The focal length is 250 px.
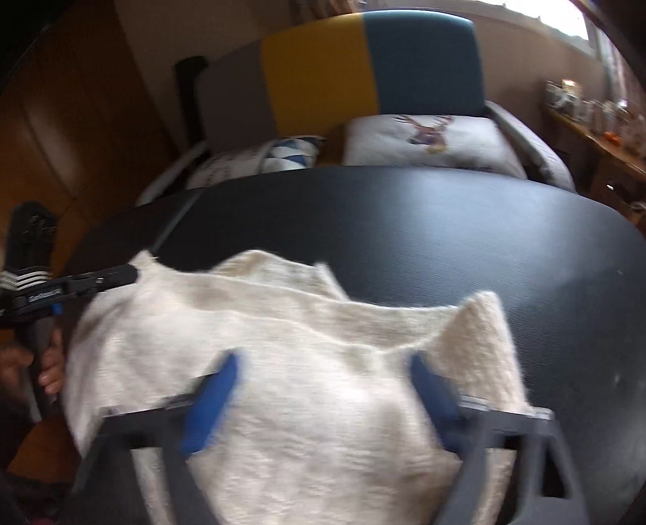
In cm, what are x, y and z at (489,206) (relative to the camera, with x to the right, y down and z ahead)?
(20.2, -8.8, 23.7)

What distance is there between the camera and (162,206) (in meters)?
0.488

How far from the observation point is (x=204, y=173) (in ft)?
2.414

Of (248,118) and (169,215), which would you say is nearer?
(169,215)

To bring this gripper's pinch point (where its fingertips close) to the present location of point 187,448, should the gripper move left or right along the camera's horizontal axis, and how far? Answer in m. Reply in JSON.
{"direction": "left", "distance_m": 0.043}

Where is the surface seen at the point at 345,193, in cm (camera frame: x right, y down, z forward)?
(3.3, -11.5, 31.2)

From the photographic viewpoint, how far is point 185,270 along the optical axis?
0.302 meters

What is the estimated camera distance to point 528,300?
15.8cm

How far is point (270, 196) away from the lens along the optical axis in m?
0.356

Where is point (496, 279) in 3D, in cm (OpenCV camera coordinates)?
(15.7, 0.0, 18.0)

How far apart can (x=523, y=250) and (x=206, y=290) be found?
0.320m

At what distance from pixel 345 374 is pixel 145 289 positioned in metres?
0.212

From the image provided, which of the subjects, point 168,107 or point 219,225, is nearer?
point 219,225

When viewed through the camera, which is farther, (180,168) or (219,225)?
(180,168)

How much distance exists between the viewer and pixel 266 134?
0.800 metres

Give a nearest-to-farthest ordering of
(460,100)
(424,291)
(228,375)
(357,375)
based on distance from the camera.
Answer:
(228,375) < (357,375) < (424,291) < (460,100)

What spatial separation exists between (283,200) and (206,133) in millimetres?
840

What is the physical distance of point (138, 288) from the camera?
205 mm

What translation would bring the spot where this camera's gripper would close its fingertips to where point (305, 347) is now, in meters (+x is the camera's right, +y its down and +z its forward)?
(-0.012, 0.011, 0.039)

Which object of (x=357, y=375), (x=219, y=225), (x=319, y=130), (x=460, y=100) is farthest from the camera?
(x=319, y=130)

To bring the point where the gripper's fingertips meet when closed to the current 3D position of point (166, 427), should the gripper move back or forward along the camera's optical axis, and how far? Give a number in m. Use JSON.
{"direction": "back", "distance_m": 0.070}

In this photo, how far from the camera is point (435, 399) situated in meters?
0.074

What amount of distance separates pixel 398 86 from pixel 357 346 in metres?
0.803

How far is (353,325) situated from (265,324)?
6.7 centimetres

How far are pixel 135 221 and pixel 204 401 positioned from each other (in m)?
0.640

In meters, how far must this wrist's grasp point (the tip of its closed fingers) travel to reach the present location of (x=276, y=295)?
0.087

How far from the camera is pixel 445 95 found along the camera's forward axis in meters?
0.543
